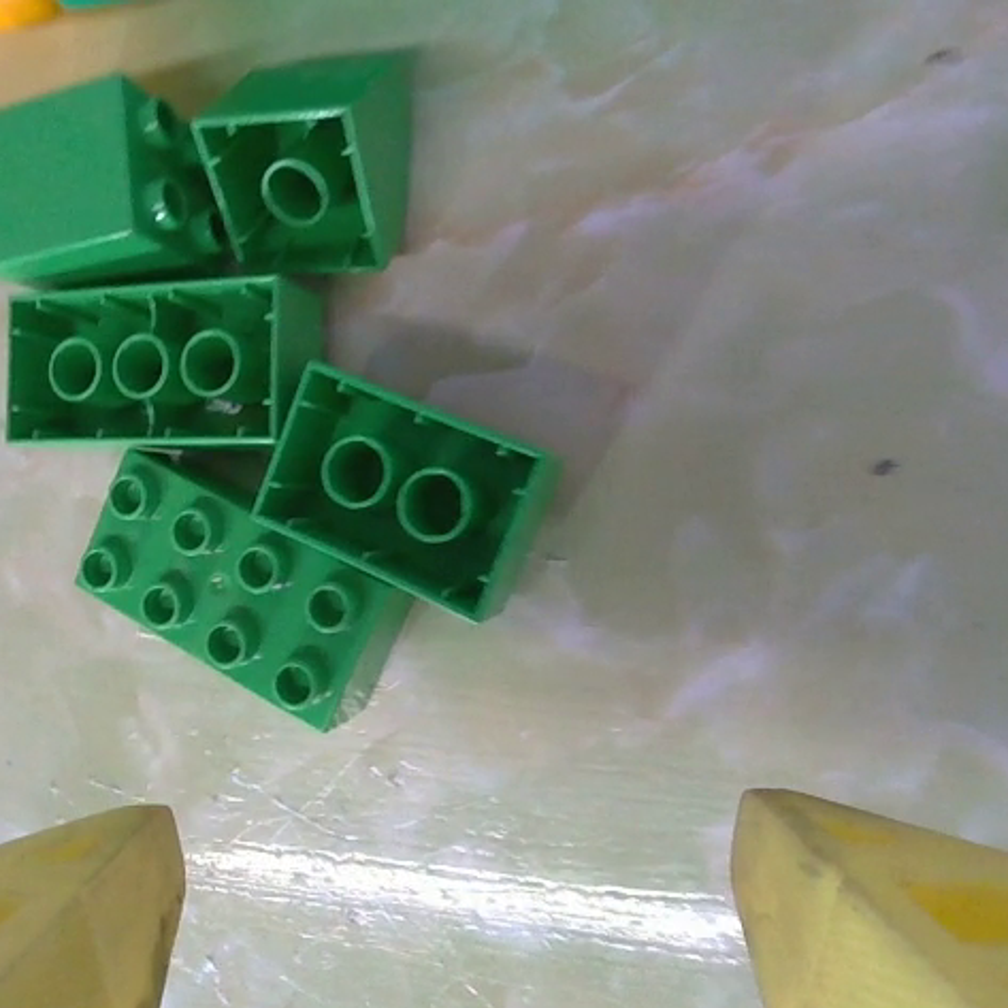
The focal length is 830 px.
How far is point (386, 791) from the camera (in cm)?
17.2
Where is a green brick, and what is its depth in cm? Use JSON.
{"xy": [267, 608], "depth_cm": 15.8}
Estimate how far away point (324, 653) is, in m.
0.15
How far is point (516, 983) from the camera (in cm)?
16.4
